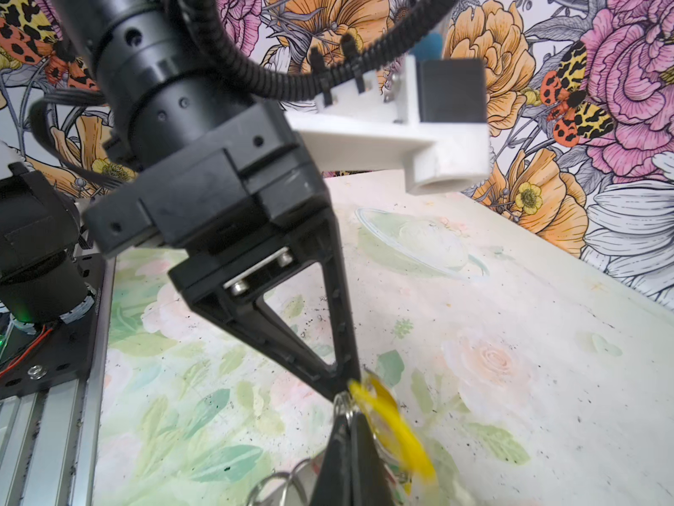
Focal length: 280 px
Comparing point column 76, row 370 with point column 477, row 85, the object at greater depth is point column 76, row 370.
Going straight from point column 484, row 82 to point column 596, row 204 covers 55.9 centimetres.
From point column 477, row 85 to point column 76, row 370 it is 38.8 centimetres.
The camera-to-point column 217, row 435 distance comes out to 24.7 centimetres.
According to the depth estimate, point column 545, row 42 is 52.6 centimetres from the camera.
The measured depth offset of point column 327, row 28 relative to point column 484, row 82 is 49.7 centimetres.
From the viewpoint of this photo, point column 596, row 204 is 49.5 centimetres away.
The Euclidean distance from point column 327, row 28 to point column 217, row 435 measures 69.5 centimetres.
